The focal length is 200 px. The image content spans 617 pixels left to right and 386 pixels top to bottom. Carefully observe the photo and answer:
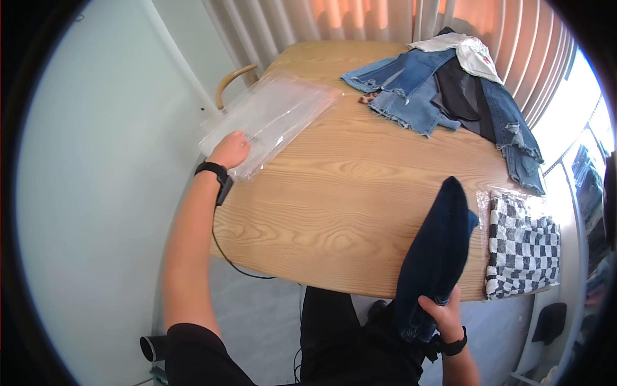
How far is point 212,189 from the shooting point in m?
0.317

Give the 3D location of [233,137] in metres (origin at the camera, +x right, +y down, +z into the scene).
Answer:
(-0.203, -0.151, 0.423)

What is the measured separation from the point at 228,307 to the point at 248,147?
113.7cm

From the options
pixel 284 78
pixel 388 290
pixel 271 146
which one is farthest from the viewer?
pixel 284 78

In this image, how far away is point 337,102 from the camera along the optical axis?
0.575 m

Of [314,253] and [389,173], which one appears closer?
[314,253]

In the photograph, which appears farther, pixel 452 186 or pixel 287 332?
pixel 287 332

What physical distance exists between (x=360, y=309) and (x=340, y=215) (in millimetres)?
761

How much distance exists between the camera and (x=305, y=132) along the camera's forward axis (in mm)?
529

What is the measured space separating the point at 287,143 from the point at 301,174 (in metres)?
0.108

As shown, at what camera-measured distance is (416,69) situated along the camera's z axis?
55.7 cm

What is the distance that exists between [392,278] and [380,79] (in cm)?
62.5

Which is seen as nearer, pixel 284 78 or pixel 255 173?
pixel 255 173

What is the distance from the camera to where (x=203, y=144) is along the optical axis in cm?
58.1

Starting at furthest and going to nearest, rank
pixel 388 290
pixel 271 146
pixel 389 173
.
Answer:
pixel 271 146
pixel 389 173
pixel 388 290

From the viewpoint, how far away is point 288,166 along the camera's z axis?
0.488m

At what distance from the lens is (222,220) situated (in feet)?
1.527

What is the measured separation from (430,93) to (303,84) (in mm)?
457

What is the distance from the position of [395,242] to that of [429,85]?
0.561 m

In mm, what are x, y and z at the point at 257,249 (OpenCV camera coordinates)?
(-139, 110, 427)

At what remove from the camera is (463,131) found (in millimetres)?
456

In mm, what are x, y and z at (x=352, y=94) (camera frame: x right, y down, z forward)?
(114, -355, 590)

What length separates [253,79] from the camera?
1055 mm
